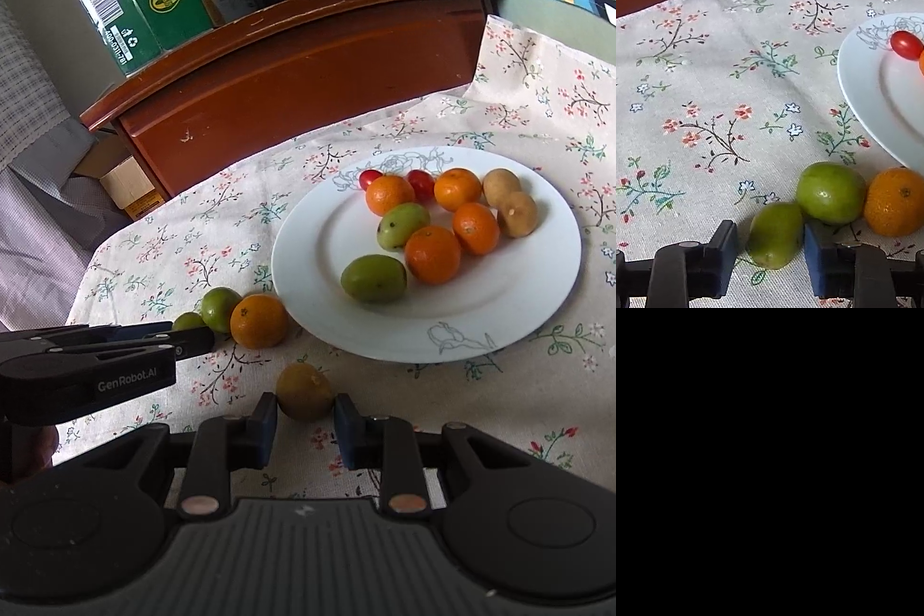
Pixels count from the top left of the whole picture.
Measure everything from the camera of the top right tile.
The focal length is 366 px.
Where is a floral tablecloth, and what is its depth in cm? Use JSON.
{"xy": [626, 122], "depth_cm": 22.1}
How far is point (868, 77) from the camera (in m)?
0.234
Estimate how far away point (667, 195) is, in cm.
18.6
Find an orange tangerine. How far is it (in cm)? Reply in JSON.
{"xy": [897, 201], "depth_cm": 15.8}
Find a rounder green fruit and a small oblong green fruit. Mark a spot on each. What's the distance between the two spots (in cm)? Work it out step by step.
Rounder green fruit: pixel (831, 192), depth ~ 16.1 cm
Small oblong green fruit: pixel (776, 234), depth ~ 15.3 cm
Offset across the image ~ 3.0 cm
Depth offset = 16.1 - 15.3 = 0.8 cm
Total distance = sqrt(offset across the image**2 + depth offset**2) = sqrt(3.0**2 + 0.8**2) = 3.1 cm
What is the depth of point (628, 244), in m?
0.166
